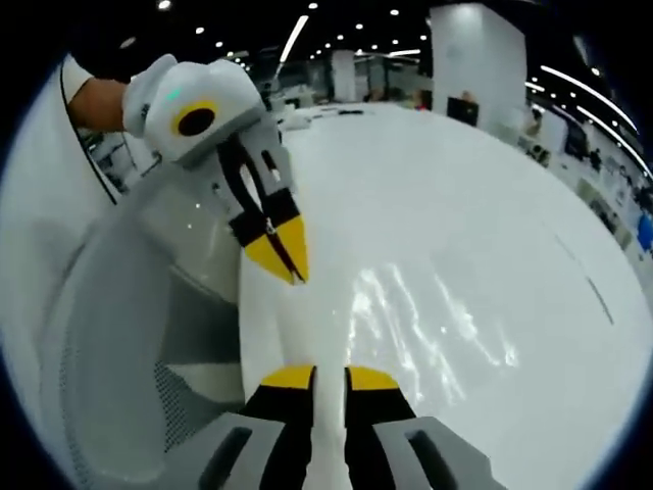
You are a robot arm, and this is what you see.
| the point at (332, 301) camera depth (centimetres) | 20 |
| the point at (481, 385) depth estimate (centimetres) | 14 |
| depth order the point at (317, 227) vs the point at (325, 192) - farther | point at (325, 192) |
